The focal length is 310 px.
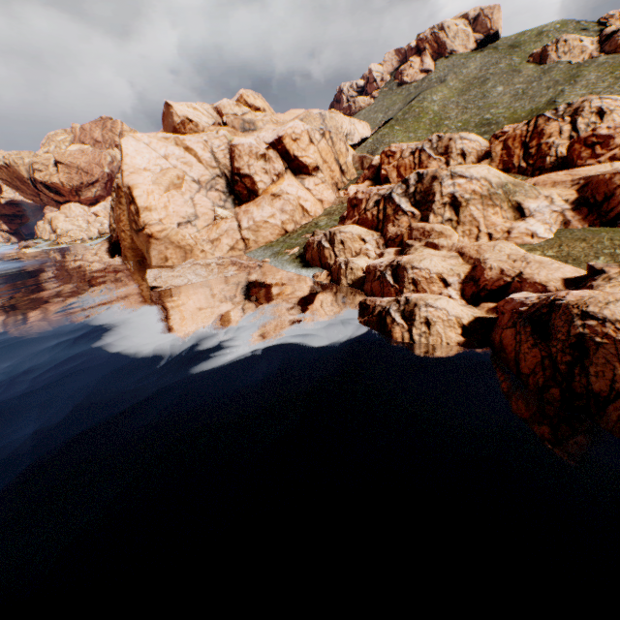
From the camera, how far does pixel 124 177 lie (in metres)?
47.4

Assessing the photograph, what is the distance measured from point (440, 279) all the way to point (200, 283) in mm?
24920

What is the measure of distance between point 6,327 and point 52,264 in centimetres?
3788

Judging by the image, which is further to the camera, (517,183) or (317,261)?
(317,261)

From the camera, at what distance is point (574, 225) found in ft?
79.4

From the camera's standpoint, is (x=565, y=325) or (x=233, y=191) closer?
(x=565, y=325)

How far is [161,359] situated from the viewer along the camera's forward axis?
18359mm

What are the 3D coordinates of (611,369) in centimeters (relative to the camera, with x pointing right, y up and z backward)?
(1038, -205, -1066)

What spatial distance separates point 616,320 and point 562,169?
1395 inches

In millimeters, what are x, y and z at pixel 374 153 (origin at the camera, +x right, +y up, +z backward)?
(15196, 36905, -73125)

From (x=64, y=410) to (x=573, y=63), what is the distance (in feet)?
378

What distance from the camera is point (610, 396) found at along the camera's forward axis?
10695 mm

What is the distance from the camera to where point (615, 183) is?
22984 mm

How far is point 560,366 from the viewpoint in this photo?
1173 cm

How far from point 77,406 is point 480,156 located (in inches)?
2311

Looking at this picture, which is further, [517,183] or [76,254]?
[76,254]

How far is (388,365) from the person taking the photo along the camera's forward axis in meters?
15.6

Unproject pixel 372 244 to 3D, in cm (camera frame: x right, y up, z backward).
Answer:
(626, 655, -3105)

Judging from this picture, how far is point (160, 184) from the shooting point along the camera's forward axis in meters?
49.5

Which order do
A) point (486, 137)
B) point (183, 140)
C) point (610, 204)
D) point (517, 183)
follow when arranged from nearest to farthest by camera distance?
point (610, 204) < point (517, 183) < point (183, 140) < point (486, 137)

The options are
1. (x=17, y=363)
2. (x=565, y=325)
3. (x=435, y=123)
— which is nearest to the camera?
(x=565, y=325)

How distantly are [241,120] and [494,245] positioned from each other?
5975 cm

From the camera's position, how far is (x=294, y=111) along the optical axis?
7762 centimetres
